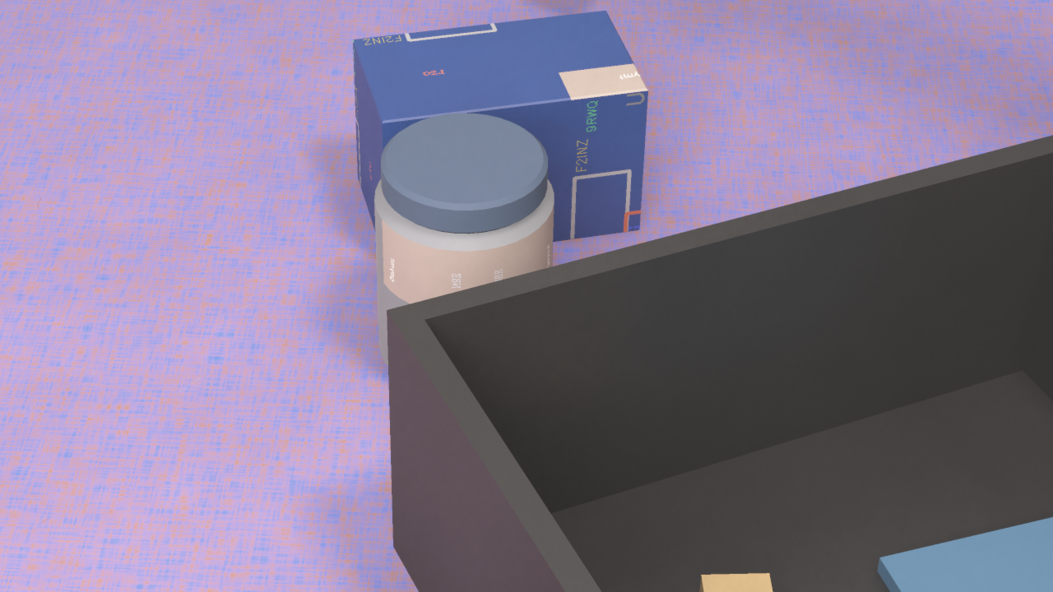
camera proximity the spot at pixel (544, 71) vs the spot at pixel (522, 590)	the spot at pixel (522, 590)
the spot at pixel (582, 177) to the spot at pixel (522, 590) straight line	12.6 inches
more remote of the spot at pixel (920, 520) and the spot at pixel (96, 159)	the spot at pixel (96, 159)
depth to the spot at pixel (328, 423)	36.5 inches
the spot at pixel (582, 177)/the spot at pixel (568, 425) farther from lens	the spot at pixel (582, 177)
